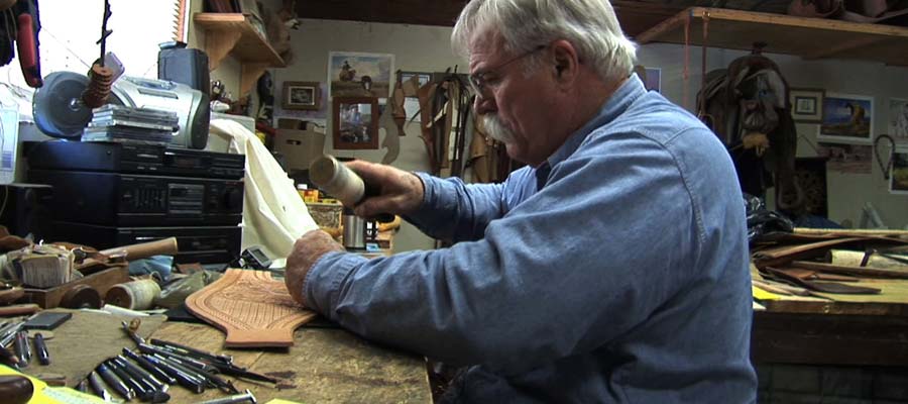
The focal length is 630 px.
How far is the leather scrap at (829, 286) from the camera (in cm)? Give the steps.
Opposite edges: (765, 271), (878, 294)
Real size parallel to the image plane ≈ 34.3 cm
Apparent size = √((878 − 765)² + (294 − 271)²) = 115 px
Depth = focal length × real size ÷ apparent size = 630 × 34.3 ÷ 115 = 187.9 cm
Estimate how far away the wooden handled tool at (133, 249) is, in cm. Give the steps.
Opposite edges: (101, 255), (177, 241)
Real size parallel to the image plane ≈ 18.3 cm
Apparent size = √((177 − 101)² + (255 − 241)²) = 77 px
Depth = focal length × real size ÷ apparent size = 630 × 18.3 ÷ 77 = 149.7 cm
